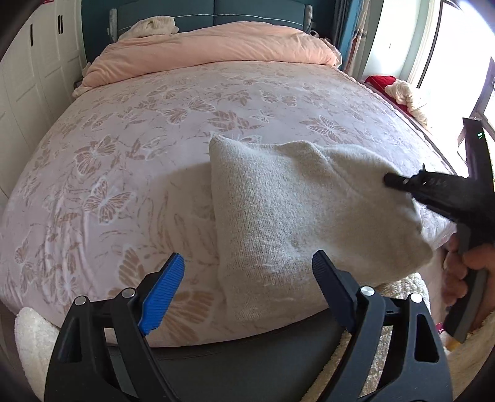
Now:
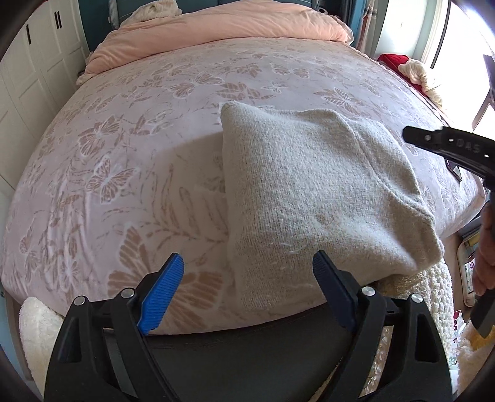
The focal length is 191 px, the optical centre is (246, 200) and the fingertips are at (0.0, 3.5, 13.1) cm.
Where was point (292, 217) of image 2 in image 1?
[272, 243]
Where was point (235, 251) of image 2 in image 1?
[225, 272]
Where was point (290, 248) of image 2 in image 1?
[271, 268]
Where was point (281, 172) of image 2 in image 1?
[262, 204]
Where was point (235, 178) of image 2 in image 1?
[222, 210]
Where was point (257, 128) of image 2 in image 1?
[240, 164]
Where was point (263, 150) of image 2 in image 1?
[245, 185]
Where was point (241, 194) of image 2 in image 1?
[228, 224]
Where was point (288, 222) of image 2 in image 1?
[268, 247]
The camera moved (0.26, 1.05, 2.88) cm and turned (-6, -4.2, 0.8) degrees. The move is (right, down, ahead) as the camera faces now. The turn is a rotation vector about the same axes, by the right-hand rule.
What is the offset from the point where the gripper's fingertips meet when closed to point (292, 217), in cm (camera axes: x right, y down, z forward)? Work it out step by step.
In image 1: (272, 243)
Lens distortion: small
Without the rotation = (272, 243) rotated by (6, 4.2, -0.8) degrees = (286, 222)
Disparity in x = 286 − 292 = -6 px, too small to triangulate
Estimated depth ≈ 14.8 cm
Right of the camera ≈ 3.7 cm
Down from the camera ≈ 1.4 cm
From the fingertips = (right, down, depth) − fingertips = (3.7, 1.4, 14.8) − (0.0, 3.5, 13.1) = (3.7, -2.1, 1.7) cm
Would closing now pinch that exact spot? no
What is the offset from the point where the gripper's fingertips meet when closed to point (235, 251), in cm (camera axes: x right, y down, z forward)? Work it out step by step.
In image 1: (225, 272)
Lens distortion: small
Without the rotation = (225, 272) rotated by (6, 4.2, -0.8) degrees = (240, 250)
Disparity in x = 240 − 235 = 5 px, too small to triangulate
Estimated depth ≈ 15.4 cm
Right of the camera = (x − centre x) × depth / focal length = (235 − 246) × 15.4 / 191 = -0.9 cm
Down from the camera = (y − centre y) × depth / focal length = (251 − 200) × 15.4 / 191 = 4.1 cm
From the fingertips = (right, down, depth) − fingertips = (-0.9, 4.1, 15.4) − (0.0, 3.5, 13.1) = (-0.9, 0.6, 2.3) cm
Would closing now pinch that exact spot? no
